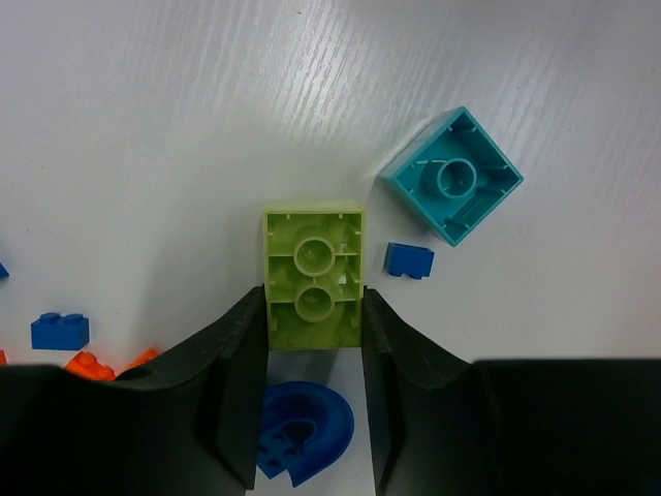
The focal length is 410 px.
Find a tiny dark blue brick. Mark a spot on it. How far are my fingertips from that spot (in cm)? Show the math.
Where the fingertips would meet: at (315, 299), depth ≈ 14.9 cm
Tiny dark blue brick: at (410, 259), depth ≈ 14.8 cm
Forward = object depth - fingertip depth = 14.8 - 14.9 = -0.1 cm
Right of the fingertips ≈ 3.5 cm
Down from the fingertips ≈ -1.4 cm
Distance = sqrt(forward^2 + right^2 + down^2) = sqrt((-0.1)^2 + 3.5^2 + (-1.4)^2) = 3.8 cm
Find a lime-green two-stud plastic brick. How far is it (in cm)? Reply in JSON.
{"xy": [315, 273], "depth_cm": 12.4}
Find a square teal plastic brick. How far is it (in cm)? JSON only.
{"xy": [453, 174], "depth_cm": 13.2}
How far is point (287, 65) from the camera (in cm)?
13.6
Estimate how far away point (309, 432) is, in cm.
15.2
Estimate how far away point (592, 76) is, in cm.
14.7
